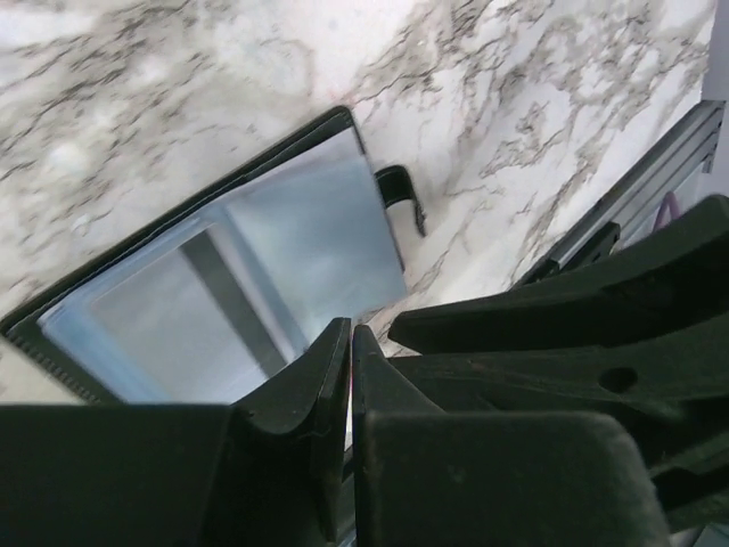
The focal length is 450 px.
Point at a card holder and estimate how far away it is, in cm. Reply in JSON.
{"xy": [74, 329], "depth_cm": 15.5}
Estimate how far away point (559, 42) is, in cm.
28.3
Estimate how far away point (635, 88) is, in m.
0.37
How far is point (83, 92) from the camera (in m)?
0.14
